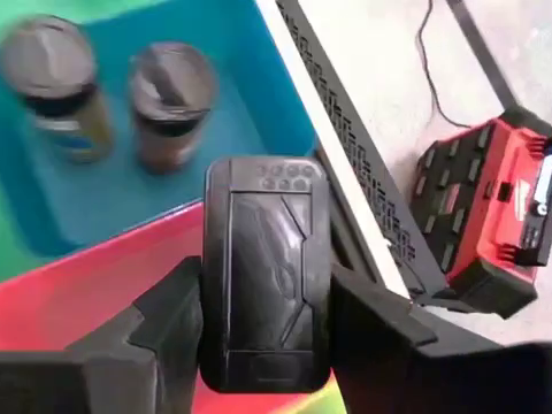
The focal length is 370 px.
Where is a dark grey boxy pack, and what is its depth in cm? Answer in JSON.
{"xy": [263, 270], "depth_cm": 8.6}
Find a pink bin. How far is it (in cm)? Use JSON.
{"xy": [70, 311], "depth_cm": 25.6}
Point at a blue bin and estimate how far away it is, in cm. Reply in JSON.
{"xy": [116, 173], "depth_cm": 27.9}
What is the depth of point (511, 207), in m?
0.917
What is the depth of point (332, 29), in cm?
137.1
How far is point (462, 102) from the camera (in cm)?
142.9
